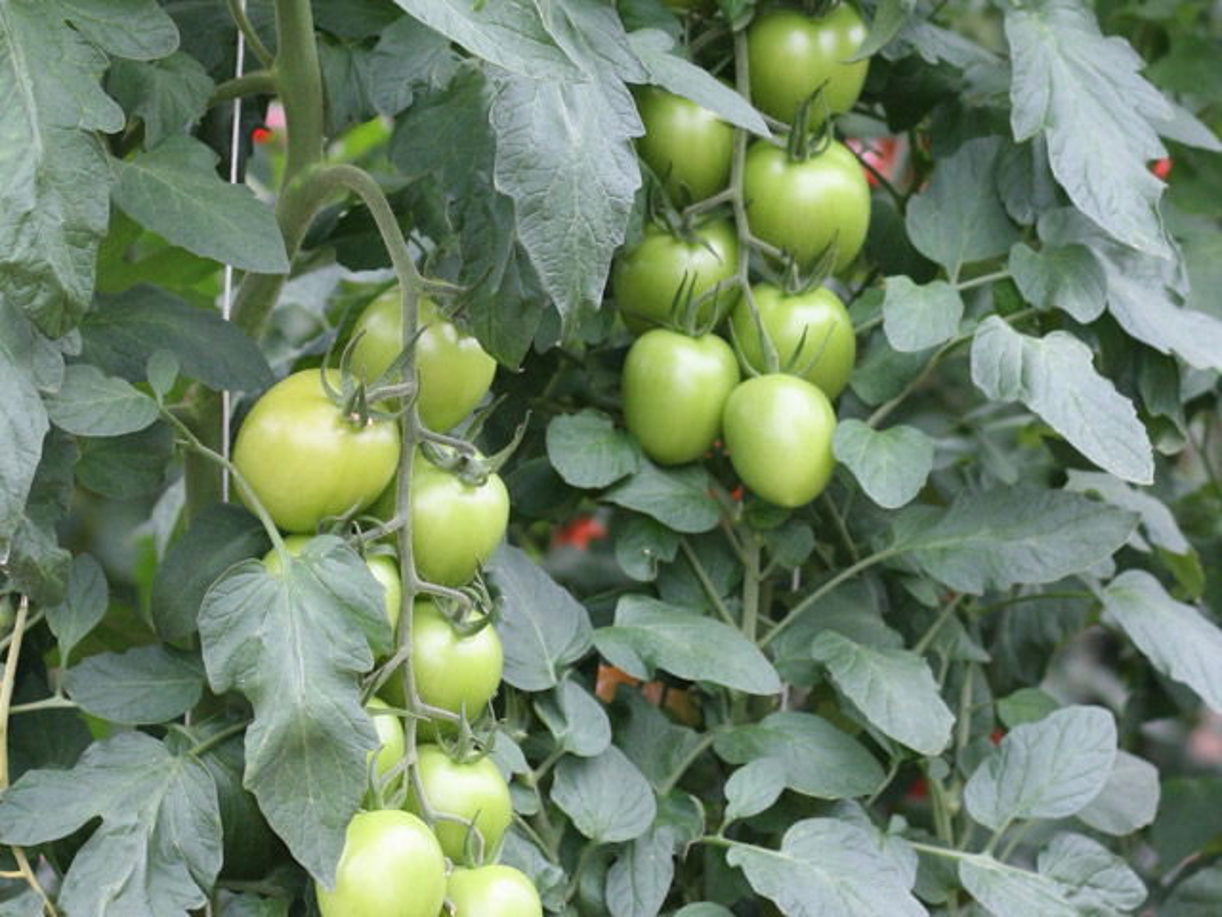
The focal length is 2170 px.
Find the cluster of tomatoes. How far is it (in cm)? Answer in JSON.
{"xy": [445, 644], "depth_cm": 87.1}
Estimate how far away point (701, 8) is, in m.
1.080
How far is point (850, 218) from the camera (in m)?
1.047
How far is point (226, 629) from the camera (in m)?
0.805
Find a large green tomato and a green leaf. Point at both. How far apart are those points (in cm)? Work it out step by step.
Large green tomato: pixel (312, 455), depth ≈ 85.5 cm
Green leaf: pixel (302, 688), depth ≈ 79.0 cm
Gap in the image plane ≈ 8.5 cm
Depth gap = 85.5 - 79.0 = 6.5 cm
Distance = sqrt(gap in the image plane^2 + depth gap^2) = sqrt(8.5^2 + 6.5^2) = 10.7 cm
